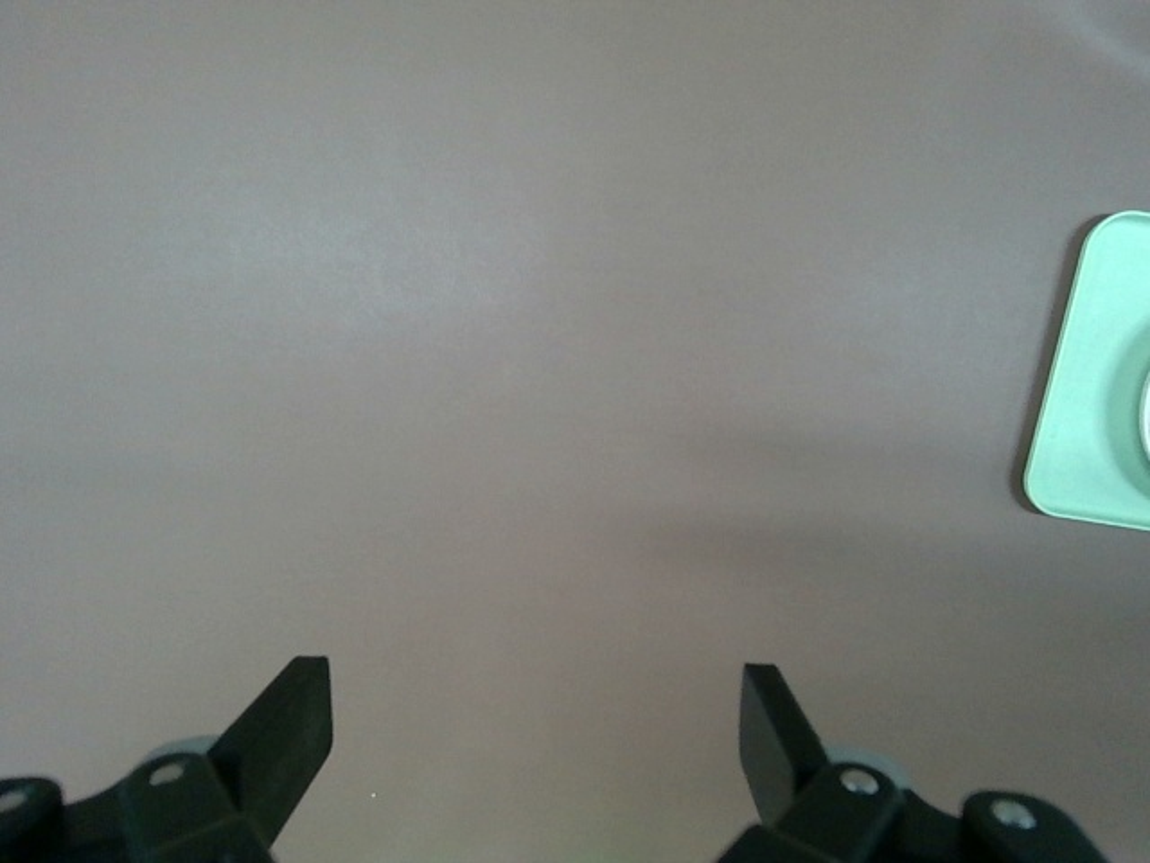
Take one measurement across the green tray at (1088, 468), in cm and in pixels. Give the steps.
Physical size ~ 24.6 cm
Opposite edges: (1087, 241), (1087, 520)
Size in pixels = 520 - 241 = 279 px
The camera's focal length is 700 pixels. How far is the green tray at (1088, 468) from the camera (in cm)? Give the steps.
Depth = focal length * physical size / size in pixels = 700 * 24.6 / 279 = 61.7 cm
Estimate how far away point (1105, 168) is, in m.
0.59
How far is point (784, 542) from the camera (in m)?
0.63
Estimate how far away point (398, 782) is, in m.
0.67
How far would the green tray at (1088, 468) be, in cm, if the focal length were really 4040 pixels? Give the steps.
Depth = focal length * physical size / size in pixels = 4040 * 24.6 / 279 = 356.2 cm
